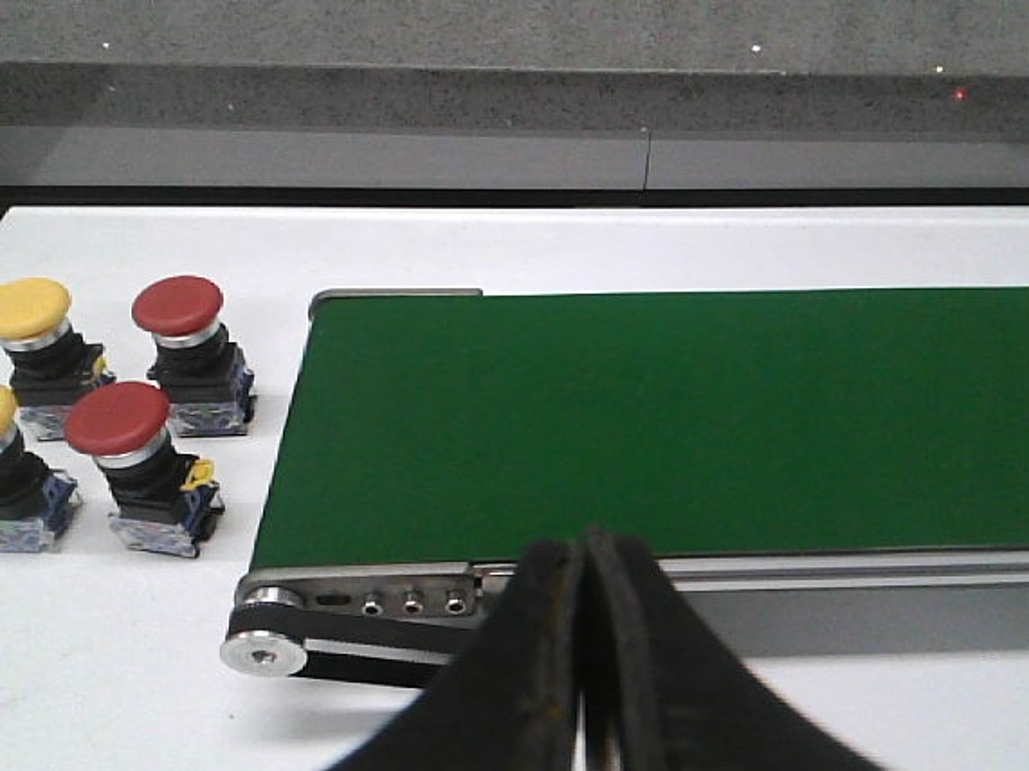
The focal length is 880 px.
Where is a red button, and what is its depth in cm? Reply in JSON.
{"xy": [177, 305], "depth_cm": 39.2}
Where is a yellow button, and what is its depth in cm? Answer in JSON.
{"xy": [33, 305], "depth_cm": 38.9}
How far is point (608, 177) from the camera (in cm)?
58.4
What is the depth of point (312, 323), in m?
0.40
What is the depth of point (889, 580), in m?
0.33
